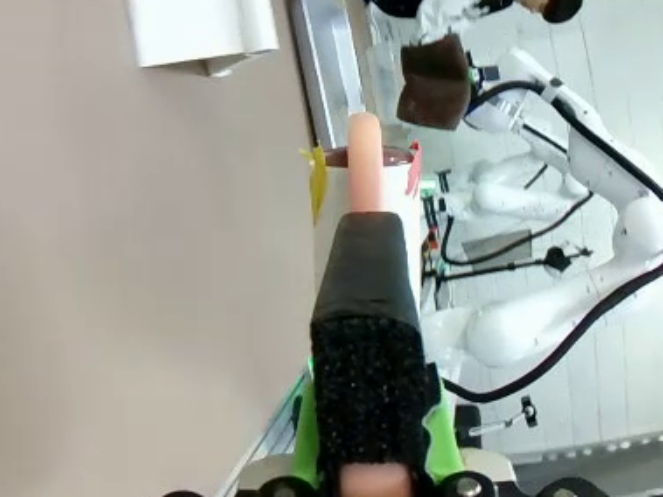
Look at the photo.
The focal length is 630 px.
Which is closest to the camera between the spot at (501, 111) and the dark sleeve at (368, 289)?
the dark sleeve at (368, 289)
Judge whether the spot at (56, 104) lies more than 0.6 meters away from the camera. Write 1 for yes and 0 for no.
0
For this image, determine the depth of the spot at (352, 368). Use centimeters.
11.2 centimeters
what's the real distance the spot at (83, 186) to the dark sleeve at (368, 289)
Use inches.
11.8 inches
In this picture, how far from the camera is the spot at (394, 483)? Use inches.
4.4 inches
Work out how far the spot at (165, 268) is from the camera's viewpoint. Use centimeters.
45.8 centimeters
